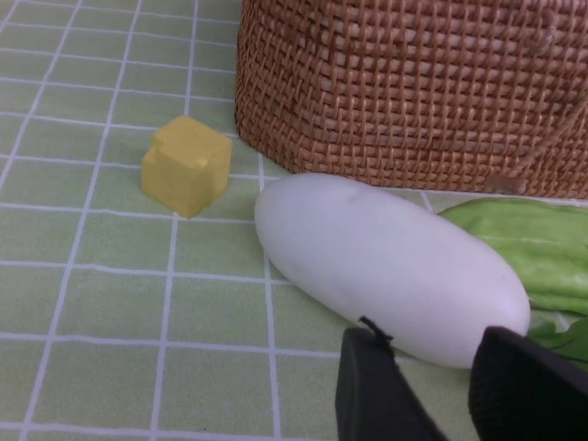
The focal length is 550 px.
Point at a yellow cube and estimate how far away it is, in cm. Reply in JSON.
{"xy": [186, 166], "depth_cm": 26.6}
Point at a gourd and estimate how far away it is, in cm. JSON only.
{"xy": [535, 244], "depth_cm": 23.5}
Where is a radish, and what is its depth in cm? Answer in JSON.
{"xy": [388, 269], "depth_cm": 21.1}
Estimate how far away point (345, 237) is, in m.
0.22
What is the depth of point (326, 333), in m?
0.24
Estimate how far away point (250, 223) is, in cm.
28.9
